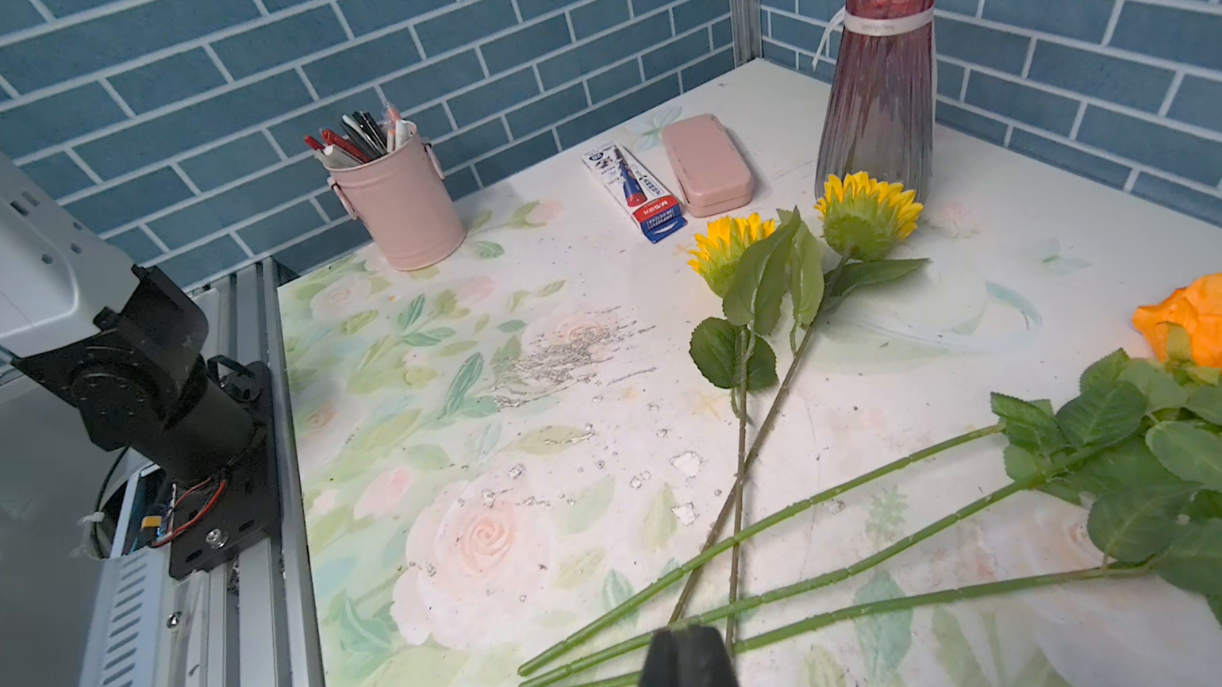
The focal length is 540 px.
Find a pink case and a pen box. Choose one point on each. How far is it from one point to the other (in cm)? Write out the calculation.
Pink case: at (710, 166), depth ≈ 57.2 cm
Pen box: at (642, 196), depth ≈ 57.9 cm
Difference in the image plane ≈ 7.9 cm
Depth difference = 57.9 − 57.2 = 0.7 cm
Total distance = √(difference in the image plane² + depth difference²) = √(7.9² + 0.7²) = 7.9 cm
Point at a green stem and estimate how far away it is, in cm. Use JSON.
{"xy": [779, 516], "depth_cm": 32.2}
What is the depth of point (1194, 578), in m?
0.26
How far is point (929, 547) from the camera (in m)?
0.31
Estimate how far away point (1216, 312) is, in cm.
32.4
